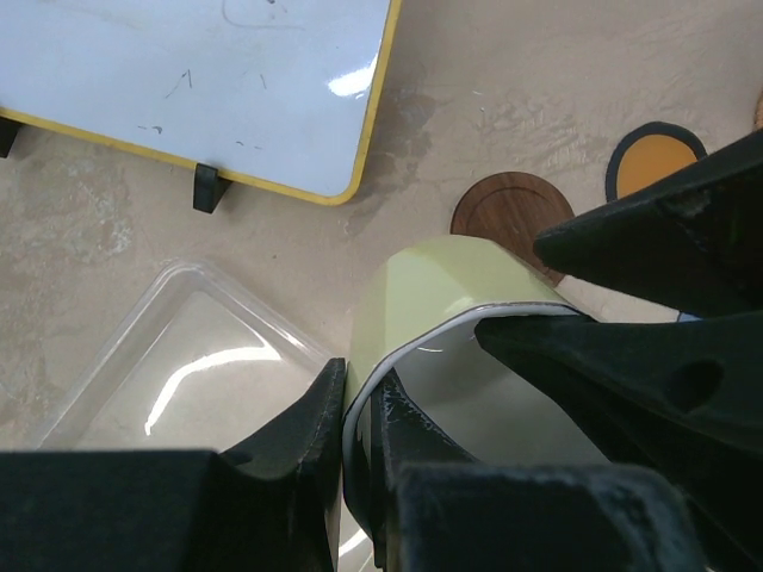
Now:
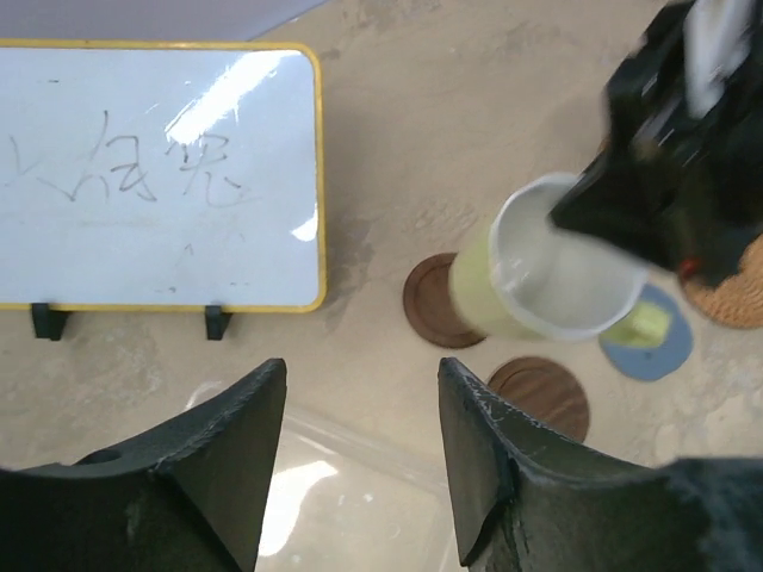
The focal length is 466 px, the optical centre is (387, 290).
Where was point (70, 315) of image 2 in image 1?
[24, 128]
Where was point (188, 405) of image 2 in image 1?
[158, 283]
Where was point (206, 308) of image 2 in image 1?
[199, 166]
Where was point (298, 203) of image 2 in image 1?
[352, 50]
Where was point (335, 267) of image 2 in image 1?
[377, 153]
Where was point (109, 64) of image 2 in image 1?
out of view
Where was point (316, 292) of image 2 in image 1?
[347, 182]
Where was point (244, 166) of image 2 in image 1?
out of view
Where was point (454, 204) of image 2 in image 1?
[553, 109]
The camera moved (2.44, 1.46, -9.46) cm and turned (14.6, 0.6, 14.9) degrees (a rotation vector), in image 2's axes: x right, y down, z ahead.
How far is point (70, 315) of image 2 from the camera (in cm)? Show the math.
Same point in image 1: (24, 128)
Lens distortion: small
Without the rotation = (24, 128) rotated by (-14.6, -0.6, -14.9) degrees = (13, 346)
Disparity in x = 13 - 70 = -57 px
Pixels from centre = 13 - 387 = -374 px
Depth = (focal length * move right - pixels from centre * move ahead) / disparity = (466 * 2.44 - (-374) * (-9.46)) / (-57) = (1137.04 - 3538.04) / (-57) = -2401 / (-57) = 42.1 cm
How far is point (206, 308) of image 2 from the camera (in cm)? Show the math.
Same point in image 1: (199, 166)
Lens distortion: small
Without the rotation = (199, 166) rotated by (-14.6, -0.6, -14.9) degrees = (187, 338)
Disparity in y = 338 - 308 = 30 px
Pixels from centre = 338 - 290 = 48 px
Depth = (focal length * move down - pixels from centre * move ahead) / disparity = (466 * 1.46 - 48 * (-9.46)) / 30 = (680.36 - (-454.08)) / 30 = 1134.44 / 30 = 37.8 cm
